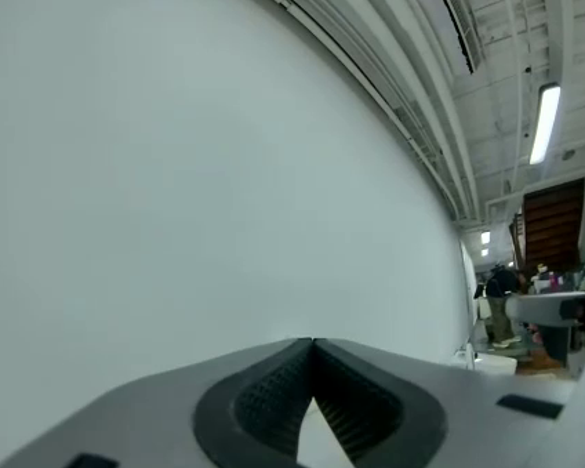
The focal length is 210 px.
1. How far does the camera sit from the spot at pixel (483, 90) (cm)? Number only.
122.6
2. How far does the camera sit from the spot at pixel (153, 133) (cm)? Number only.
34.9
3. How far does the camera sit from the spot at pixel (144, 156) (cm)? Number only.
33.1
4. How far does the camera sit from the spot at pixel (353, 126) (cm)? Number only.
99.3
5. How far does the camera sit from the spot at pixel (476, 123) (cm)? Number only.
158.8
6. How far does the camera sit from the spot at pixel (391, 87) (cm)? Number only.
121.5
